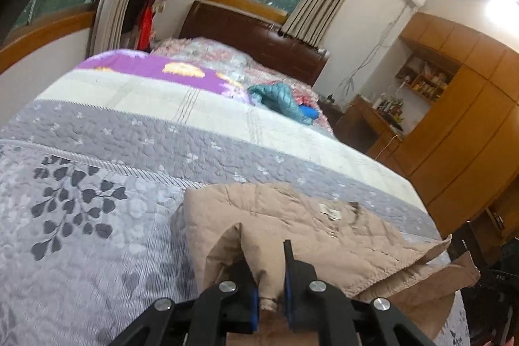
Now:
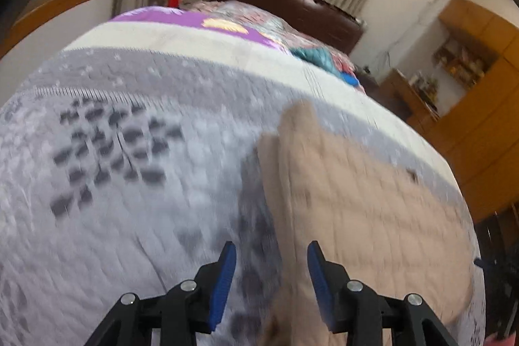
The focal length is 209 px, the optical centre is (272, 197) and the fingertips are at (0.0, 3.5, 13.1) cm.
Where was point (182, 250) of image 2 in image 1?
[125, 289]
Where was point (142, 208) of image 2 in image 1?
[95, 255]
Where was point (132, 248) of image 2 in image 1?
[90, 286]
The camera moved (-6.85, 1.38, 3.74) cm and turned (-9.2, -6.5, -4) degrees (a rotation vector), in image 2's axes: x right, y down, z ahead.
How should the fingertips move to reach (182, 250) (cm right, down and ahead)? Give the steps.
Match in image 1: (125, 289)
Lens distortion: too large to triangulate
Estimated depth ≈ 15.9 cm
Right of the camera ≈ -7.5 cm
Down from the camera ≈ 4.4 cm
From the fingertips = (right, down, depth) − fingertips = (-7.5, 4.4, 15.9) − (0.0, 3.5, 13.1) = (-7.5, 0.9, 2.8) cm
Between the fingers? no
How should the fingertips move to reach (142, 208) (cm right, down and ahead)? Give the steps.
Match in image 1: (95, 255)
Lens distortion: too large to triangulate
Estimated depth ≈ 16.0 cm
Right of the camera ≈ -11.6 cm
Down from the camera ≈ 1.0 cm
From the fingertips = (right, down, depth) − fingertips = (-11.6, 1.0, 16.0) − (0.0, 3.5, 13.1) = (-11.6, -2.5, 2.9) cm
Between the fingers? no
